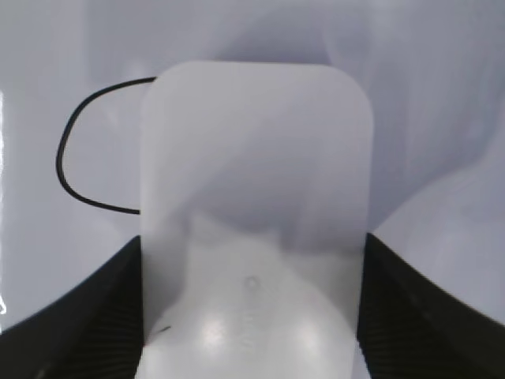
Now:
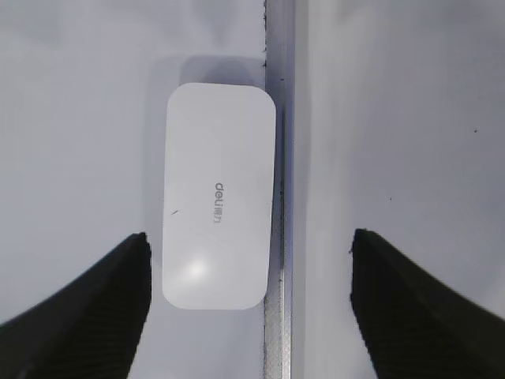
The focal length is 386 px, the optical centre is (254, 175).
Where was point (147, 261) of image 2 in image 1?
on the gripper
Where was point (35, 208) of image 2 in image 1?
out of view
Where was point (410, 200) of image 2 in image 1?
out of view
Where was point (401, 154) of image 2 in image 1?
out of view
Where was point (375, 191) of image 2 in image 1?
out of view
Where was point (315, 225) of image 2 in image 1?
out of view
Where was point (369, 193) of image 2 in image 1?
out of view
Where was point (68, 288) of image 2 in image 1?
on the gripper
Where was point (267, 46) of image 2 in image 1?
out of view
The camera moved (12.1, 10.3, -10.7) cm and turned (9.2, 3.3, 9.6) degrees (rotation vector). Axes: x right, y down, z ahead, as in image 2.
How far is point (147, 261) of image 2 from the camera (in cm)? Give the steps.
In image 1: it moves with the camera, so can't triangulate
Estimated depth ≈ 11.6 cm
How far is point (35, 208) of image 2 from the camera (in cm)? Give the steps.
In image 1: out of view, so can't triangulate
Estimated depth ≈ 24.4 cm
